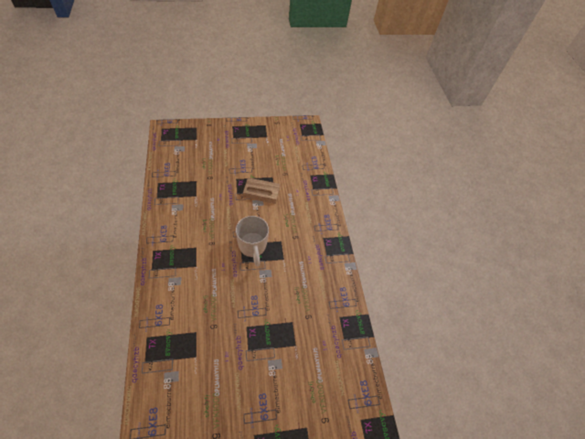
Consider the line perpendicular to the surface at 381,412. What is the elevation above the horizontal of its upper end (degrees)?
Around 90 deg

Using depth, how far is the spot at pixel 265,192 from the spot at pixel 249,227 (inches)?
Around 5.0 in

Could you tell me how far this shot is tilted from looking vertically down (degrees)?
Around 34 deg

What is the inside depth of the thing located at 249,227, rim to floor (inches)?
Around 2.6 in

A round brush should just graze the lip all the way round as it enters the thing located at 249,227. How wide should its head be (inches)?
Around 2.8 in

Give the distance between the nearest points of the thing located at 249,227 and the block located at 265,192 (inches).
Around 3.9 in

